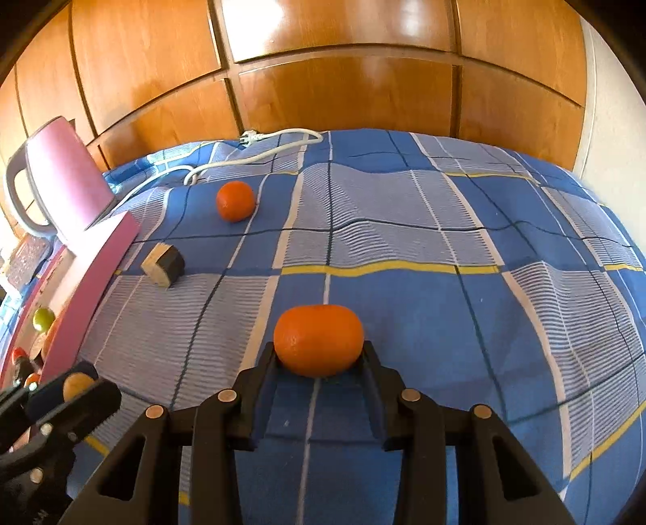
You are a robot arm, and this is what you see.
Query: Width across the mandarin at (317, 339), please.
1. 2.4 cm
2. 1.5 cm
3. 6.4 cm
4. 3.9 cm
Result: 4
